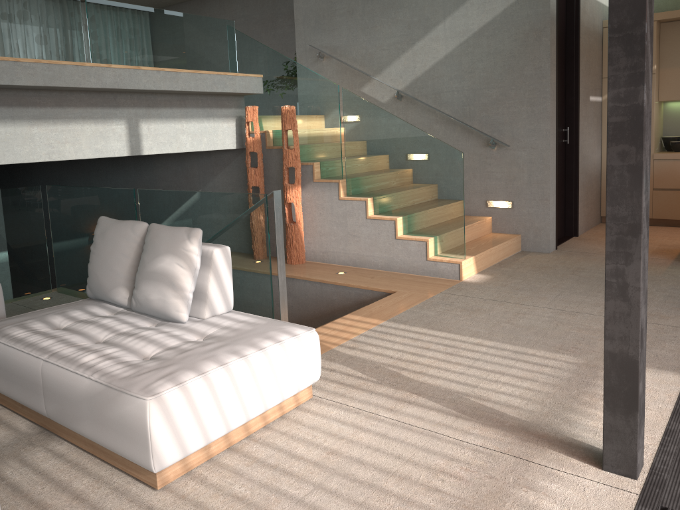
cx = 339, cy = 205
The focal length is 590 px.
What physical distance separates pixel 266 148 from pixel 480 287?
9.05 ft

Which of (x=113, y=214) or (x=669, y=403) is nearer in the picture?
(x=669, y=403)

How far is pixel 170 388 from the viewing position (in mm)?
2234

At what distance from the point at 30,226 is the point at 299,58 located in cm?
398

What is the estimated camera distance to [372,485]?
2.23 meters

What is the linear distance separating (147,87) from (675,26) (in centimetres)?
614

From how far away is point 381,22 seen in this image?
22.7ft

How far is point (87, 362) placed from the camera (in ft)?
8.23

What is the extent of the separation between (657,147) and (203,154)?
18.4ft

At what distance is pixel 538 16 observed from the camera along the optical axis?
5.82 metres

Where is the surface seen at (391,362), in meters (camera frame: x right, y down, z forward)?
(0.30, 0.91, 3.39)

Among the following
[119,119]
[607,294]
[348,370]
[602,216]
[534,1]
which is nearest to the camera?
[607,294]

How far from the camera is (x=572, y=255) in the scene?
19.4ft

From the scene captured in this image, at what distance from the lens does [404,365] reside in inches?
132

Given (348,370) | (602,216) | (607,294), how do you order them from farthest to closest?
(602,216), (348,370), (607,294)

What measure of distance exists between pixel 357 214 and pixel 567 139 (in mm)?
2726

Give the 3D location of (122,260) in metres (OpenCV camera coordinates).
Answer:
(-1.24, 0.31, 3.35)

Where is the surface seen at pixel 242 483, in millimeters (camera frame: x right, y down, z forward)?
(-380, 1078, 2276)

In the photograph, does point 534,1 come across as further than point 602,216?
No

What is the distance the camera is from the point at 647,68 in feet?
6.64

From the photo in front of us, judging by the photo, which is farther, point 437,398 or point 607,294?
point 437,398

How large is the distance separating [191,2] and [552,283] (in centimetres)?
1060

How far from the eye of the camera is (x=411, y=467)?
2.34 metres
